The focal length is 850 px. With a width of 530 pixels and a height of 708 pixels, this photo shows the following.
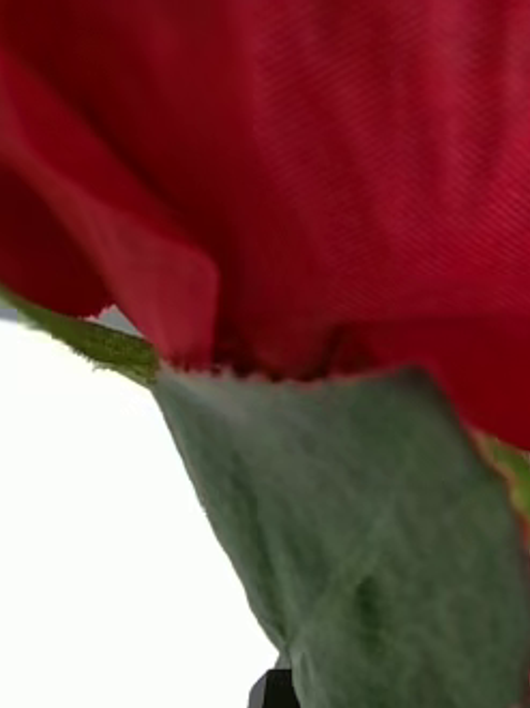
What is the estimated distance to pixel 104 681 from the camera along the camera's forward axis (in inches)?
17.28

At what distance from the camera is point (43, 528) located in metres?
0.461

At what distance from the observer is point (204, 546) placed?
0.537m

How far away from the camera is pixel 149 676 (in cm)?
45.8

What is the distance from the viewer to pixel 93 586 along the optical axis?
46.3 centimetres

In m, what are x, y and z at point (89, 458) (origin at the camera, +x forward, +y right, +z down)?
(0.509, -0.101, 0.059)

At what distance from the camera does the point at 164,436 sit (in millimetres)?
561

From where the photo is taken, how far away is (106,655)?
1.466 feet

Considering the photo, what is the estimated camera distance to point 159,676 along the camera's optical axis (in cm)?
46.2

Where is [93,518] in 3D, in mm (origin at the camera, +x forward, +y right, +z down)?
(487, -93, 89)

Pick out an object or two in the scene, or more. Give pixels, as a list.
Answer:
- bloom (404, 20)
- leaf (380, 621)
